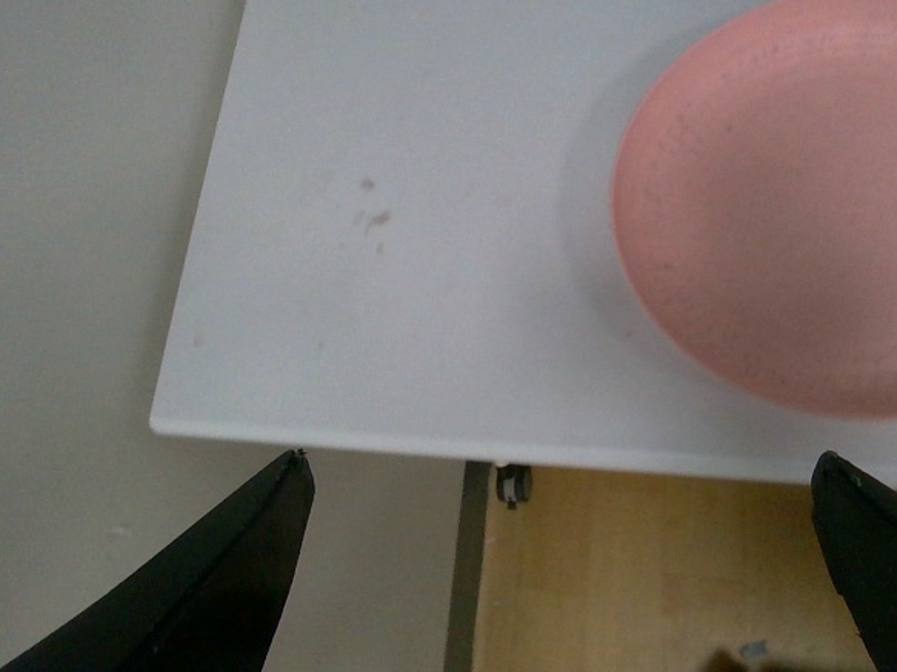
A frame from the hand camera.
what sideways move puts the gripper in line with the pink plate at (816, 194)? 15.9 centimeters right
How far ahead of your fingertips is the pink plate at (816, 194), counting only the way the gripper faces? 22.9 centimeters
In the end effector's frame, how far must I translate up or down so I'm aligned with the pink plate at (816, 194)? 2.9 centimeters down
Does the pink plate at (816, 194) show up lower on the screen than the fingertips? no
